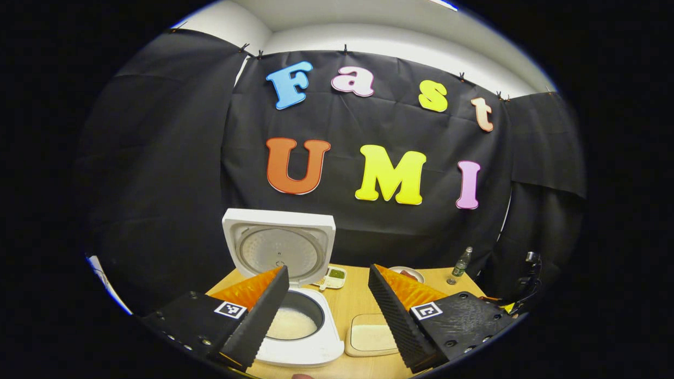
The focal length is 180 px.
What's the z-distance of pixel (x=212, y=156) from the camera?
Along the camera's viewing axis, pixel (x=212, y=156) is 25.4 inches out.
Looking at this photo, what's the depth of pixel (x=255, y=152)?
The z-distance from the camera to pixel (x=255, y=152) is 30.4 inches.
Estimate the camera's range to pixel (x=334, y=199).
From the viewpoint of this photo, pixel (x=334, y=199) is 32.5 inches away.
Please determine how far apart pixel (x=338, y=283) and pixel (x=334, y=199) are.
A straight line from pixel (x=338, y=283) to pixel (x=334, y=199) would be 17.1 inches long.
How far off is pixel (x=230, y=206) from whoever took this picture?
In this image, the depth of pixel (x=230, y=206) is roughly 30.9 inches.
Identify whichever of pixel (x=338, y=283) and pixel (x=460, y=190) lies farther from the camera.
Between pixel (x=338, y=283) and pixel (x=460, y=190), the more distant from the lens is pixel (x=460, y=190).
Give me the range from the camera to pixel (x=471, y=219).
Measured from the camera, pixel (x=471, y=219) is 28.6 inches away.
